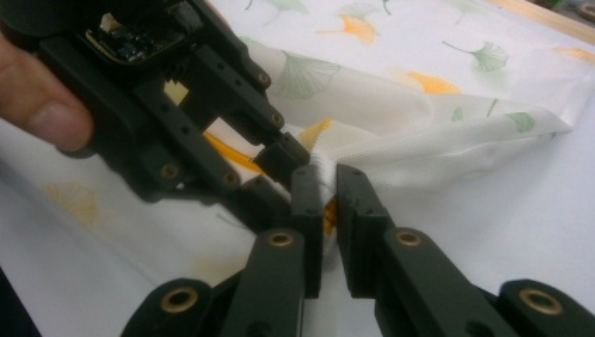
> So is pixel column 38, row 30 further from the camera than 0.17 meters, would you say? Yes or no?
No
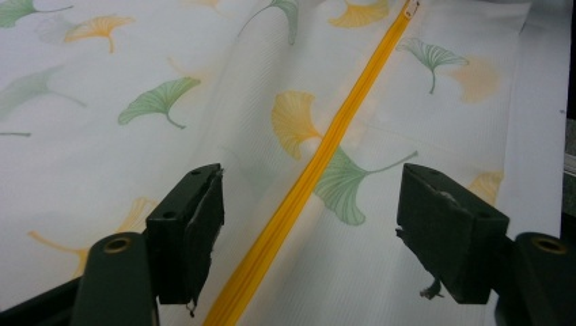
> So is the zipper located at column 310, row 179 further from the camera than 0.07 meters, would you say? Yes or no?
Yes
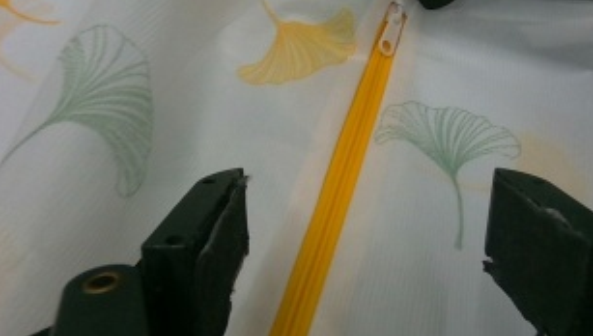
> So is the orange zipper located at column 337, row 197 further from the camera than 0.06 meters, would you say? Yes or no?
Yes
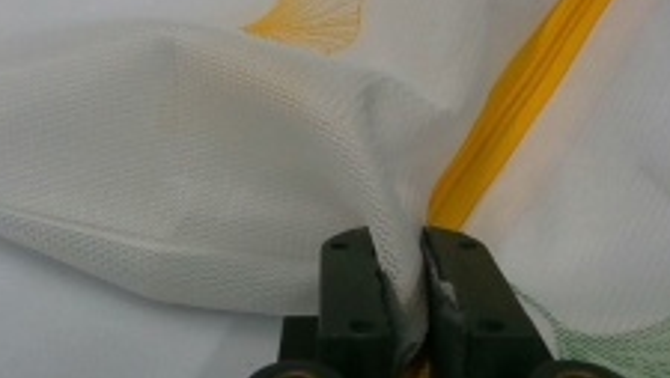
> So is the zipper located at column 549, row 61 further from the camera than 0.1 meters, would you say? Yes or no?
Yes
